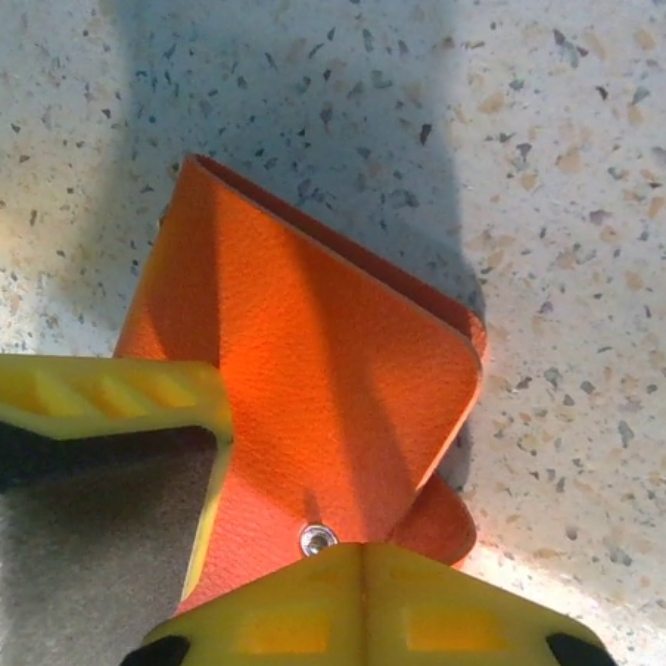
Operator: Looking at this photo, what's the depth of the small metal snap stud at (x=314, y=538)? In inches, please. A rough figure will do.
Robot: ~4 inches
